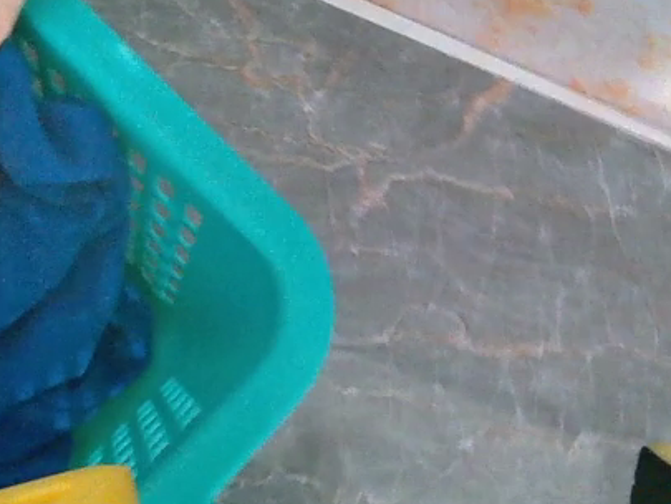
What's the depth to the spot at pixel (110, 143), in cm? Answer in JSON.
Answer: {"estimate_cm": 16.9}
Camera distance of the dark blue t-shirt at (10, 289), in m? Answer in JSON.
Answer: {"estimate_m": 0.191}
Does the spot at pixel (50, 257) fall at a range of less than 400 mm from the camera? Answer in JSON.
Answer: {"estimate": true}
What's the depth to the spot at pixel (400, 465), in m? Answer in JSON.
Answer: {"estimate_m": 0.258}
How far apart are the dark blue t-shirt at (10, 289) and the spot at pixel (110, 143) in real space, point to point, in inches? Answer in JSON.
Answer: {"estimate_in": 2.2}
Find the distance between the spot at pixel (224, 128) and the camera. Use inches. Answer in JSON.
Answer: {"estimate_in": 11.0}
